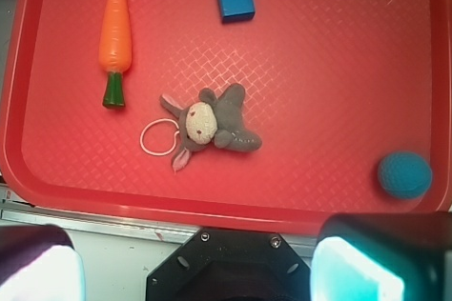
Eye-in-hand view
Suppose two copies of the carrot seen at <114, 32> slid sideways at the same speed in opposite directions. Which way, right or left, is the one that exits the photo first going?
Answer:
Left.
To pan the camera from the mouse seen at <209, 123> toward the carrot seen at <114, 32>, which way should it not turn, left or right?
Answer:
Right.
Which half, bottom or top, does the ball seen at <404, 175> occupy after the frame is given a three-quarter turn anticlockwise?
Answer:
Bottom.
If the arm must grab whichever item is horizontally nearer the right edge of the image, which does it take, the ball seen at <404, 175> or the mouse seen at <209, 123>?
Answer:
The ball.
